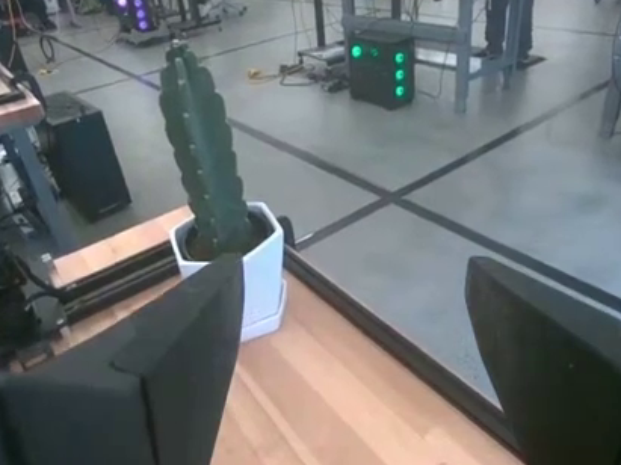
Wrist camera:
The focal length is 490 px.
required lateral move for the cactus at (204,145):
Left
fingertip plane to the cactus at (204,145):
41.1 cm
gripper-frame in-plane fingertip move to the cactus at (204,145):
12.0 cm to the left and 6.6 cm down
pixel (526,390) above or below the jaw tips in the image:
Below
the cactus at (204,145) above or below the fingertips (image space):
Above
